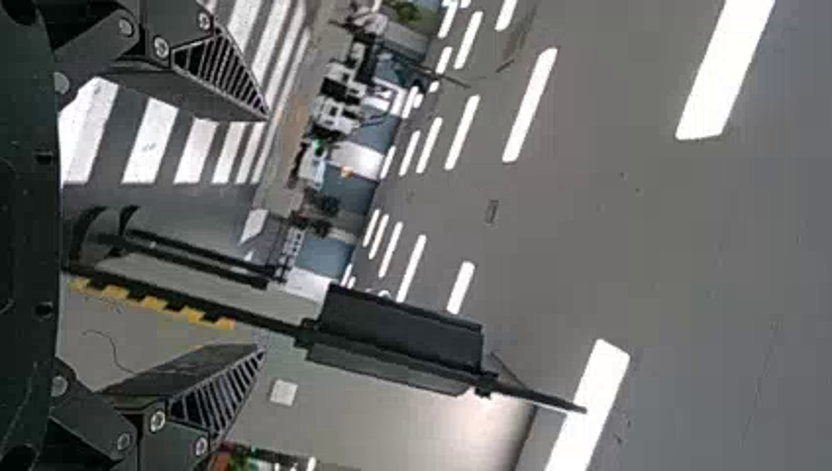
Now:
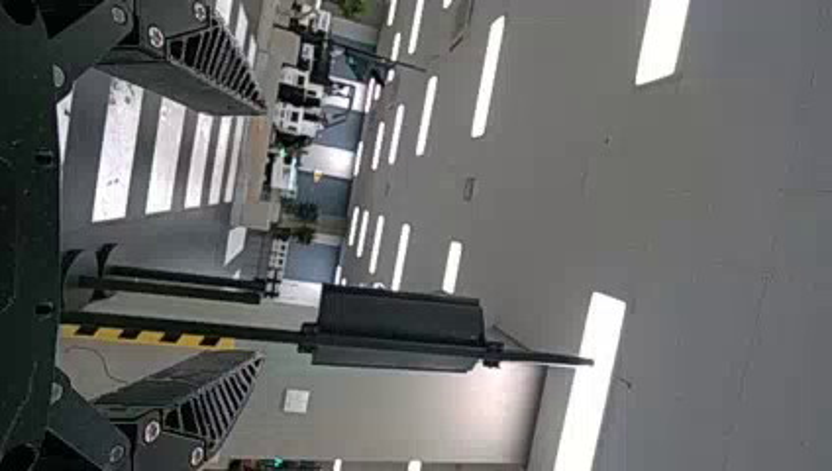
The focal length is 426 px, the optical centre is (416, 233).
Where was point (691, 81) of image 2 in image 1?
[735, 145]
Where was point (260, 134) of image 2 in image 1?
[295, 124]
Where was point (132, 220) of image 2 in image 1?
[160, 187]
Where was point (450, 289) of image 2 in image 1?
[454, 309]
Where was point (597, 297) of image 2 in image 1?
[600, 345]
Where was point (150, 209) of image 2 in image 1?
[178, 178]
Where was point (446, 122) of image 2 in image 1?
[480, 142]
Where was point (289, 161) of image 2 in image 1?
[320, 154]
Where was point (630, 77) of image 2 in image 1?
[670, 130]
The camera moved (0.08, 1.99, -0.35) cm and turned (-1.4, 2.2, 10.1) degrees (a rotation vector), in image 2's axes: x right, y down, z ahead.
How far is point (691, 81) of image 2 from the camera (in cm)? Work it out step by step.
Same point in image 1: (735, 145)
Lens distortion: small
Corrected for the turn = (735, 145) rotated by (1.4, -2.2, -10.1) degrees = (692, 84)
Shift in y = 84 - 81 = 3 px, too small to triangulate
Depth ≈ 198.6 cm
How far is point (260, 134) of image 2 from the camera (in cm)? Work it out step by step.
Same point in image 1: (295, 124)
Lens distortion: small
Corrected for the turn = (295, 124) rotated by (1.4, -2.2, -10.1) degrees = (258, 136)
Shift in x = 258 - 260 = -2 px, too small to triangulate
Depth ≈ 654.0 cm
